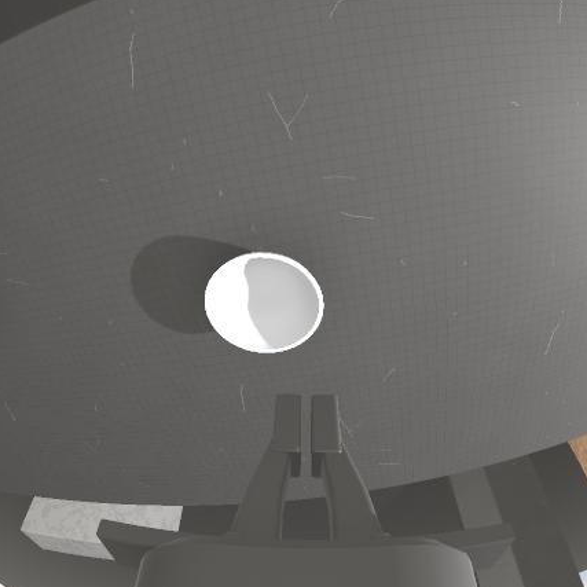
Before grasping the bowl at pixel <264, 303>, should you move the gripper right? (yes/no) no
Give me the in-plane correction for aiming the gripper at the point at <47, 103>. 18.3 cm to the left; 10.1 cm up
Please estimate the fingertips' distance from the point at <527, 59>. ~25.9 cm
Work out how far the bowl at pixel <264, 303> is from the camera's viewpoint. ~32.3 cm
